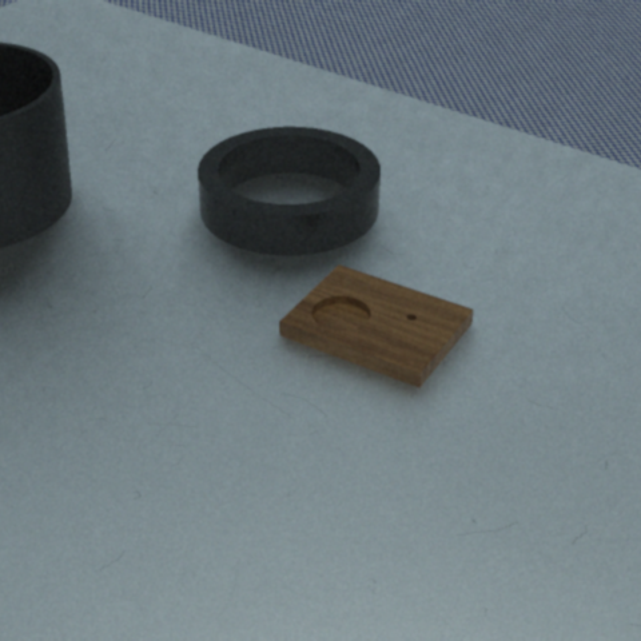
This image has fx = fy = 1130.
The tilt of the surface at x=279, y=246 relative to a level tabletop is 90 deg.
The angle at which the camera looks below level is 37 deg.
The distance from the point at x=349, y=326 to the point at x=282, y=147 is 15.7 cm.
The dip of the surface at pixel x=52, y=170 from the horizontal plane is 88 deg.
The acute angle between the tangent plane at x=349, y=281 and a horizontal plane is 0 deg.
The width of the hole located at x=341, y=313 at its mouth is 2.7 cm.
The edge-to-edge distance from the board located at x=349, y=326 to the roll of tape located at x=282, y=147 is 2.5 cm.
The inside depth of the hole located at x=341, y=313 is 0.5 cm.
